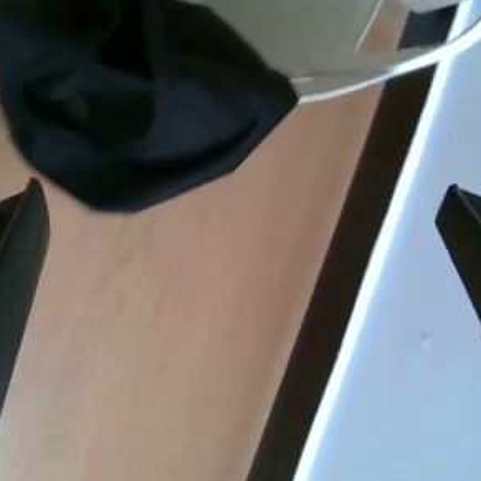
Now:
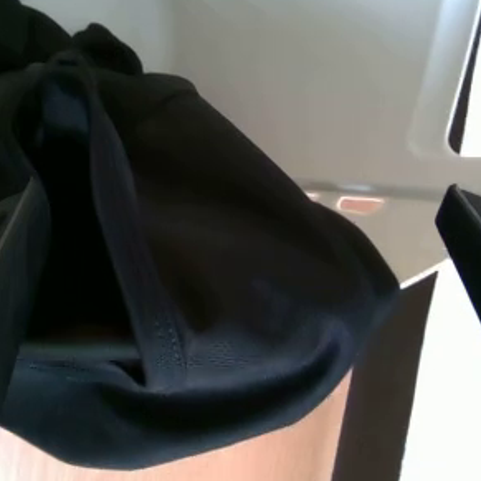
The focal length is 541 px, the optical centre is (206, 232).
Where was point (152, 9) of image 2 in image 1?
out of view
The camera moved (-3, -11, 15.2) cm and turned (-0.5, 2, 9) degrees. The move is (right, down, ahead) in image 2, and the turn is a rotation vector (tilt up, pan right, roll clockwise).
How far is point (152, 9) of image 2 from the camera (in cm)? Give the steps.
Match in image 1: out of view, so can't triangulate
Depth by eye ≈ 46.8 cm
